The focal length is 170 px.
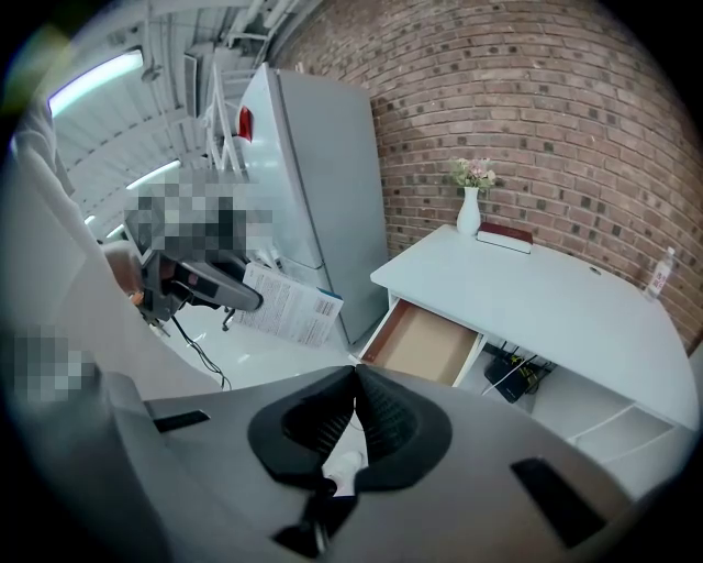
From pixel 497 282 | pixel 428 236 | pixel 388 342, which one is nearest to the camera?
pixel 497 282

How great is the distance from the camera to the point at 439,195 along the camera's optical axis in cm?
80.6

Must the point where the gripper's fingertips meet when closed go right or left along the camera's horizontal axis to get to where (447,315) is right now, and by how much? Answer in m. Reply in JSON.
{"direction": "right", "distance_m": 0.236}

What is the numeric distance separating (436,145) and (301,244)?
2.828ft

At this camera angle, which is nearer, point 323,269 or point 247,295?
point 247,295

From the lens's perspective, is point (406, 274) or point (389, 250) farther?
point (389, 250)

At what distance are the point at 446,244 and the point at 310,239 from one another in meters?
0.598

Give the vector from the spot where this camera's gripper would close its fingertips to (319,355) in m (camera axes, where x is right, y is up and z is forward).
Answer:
(-0.270, -0.531, 1.122)

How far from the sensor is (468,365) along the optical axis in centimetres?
39.3

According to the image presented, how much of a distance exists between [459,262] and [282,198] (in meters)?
0.772

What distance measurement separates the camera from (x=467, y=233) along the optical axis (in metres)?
0.683

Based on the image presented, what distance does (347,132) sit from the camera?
0.668 metres

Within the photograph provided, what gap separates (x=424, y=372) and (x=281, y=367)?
3.619 ft

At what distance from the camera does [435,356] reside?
534 millimetres

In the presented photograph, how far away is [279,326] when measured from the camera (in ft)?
0.666

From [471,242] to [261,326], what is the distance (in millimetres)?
797

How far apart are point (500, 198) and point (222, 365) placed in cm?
233.3

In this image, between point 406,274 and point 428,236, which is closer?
point 406,274

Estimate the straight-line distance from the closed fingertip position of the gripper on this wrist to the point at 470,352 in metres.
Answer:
0.491

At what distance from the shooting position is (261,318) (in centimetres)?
19.2

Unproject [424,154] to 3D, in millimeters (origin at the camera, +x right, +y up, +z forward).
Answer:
(378, 683, 737)

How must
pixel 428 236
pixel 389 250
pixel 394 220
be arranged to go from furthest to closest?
pixel 389 250
pixel 394 220
pixel 428 236

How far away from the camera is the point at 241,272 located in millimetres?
202

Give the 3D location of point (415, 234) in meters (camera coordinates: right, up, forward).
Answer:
(0.404, 0.306, 1.046)

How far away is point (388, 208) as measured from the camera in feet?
3.555

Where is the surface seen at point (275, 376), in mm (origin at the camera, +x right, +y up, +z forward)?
(-607, -732, 1109)

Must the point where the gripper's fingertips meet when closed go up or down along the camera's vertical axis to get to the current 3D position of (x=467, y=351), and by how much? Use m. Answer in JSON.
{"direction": "down", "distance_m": 0.185}
